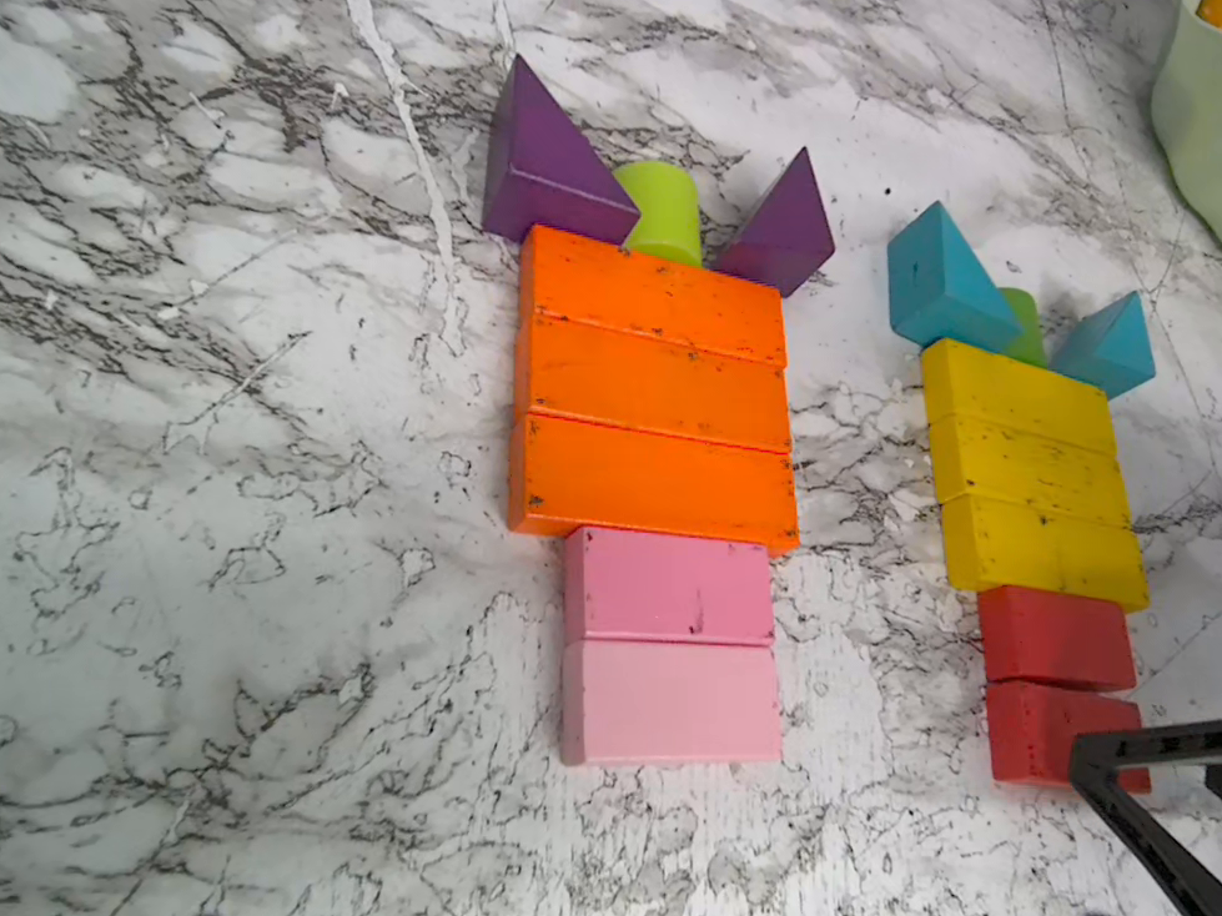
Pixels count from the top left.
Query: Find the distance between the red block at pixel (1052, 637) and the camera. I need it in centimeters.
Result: Roughly 29 cm.
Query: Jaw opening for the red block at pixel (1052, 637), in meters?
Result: Roughly 0.03 m.
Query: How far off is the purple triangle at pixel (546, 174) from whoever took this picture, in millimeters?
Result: Roughly 239 mm.
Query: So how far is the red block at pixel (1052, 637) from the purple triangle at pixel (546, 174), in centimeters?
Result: Roughly 22 cm.
